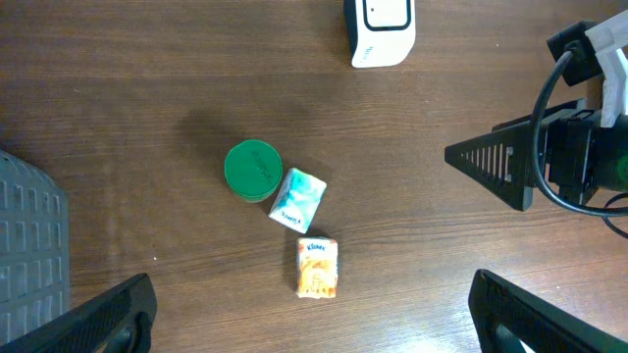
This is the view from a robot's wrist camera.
Distance from the claw tips to the teal packet is estimated at 32.7cm.
Relative to the gripper, the green lid located at (253, 166) is on the left.
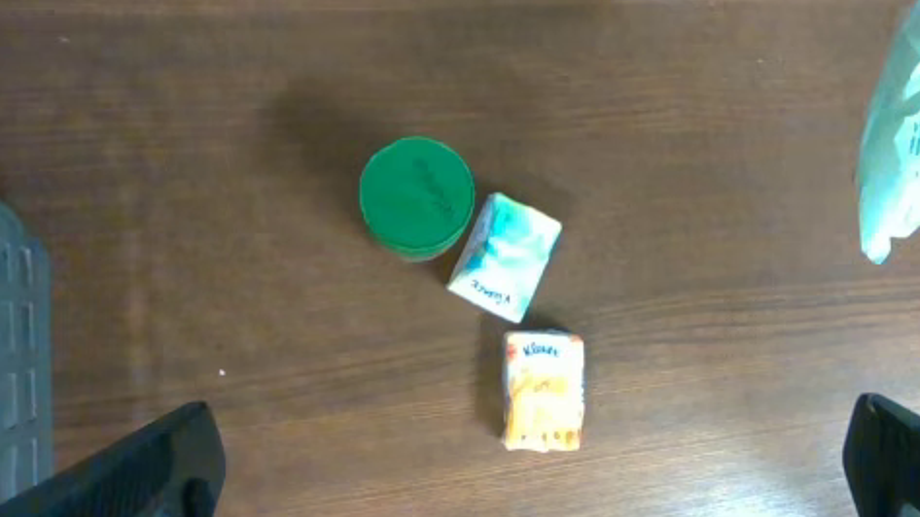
Distance from the claw tips to the green lid is estimated at 27.9cm.
